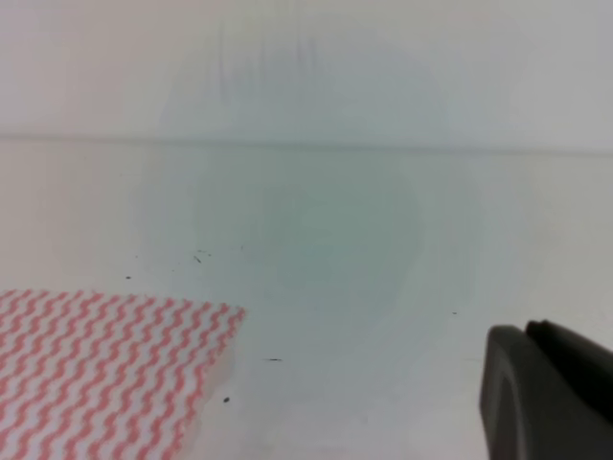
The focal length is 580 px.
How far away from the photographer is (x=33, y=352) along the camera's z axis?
1.252 feet

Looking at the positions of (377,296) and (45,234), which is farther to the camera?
(45,234)

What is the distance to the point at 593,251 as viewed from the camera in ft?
1.63

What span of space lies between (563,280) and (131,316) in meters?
0.33

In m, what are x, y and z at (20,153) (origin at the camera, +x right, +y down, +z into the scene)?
(-0.334, -0.113, 0.714)

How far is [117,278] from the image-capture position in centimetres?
46.0

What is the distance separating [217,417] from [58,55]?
0.54 metres

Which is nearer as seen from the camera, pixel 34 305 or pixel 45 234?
pixel 34 305

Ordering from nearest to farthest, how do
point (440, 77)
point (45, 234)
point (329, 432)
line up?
point (329, 432), point (45, 234), point (440, 77)

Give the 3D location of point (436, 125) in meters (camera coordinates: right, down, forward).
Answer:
(0.165, -0.144, 0.688)

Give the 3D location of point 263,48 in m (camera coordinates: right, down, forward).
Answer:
(-0.036, -0.225, 0.663)

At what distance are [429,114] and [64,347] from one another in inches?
18.94

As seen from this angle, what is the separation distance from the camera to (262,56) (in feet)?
2.19

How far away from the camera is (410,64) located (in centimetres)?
65.4

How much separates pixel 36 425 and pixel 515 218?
437mm

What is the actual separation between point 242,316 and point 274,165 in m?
0.30

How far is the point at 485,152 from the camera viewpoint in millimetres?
701

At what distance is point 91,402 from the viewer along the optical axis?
1.119ft

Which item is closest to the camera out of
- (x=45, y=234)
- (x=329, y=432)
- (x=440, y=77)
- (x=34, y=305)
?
(x=329, y=432)

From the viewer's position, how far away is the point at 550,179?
635 millimetres

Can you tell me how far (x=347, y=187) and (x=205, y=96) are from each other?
0.709 feet

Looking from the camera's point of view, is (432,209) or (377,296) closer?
(377,296)

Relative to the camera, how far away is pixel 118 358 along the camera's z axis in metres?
0.38
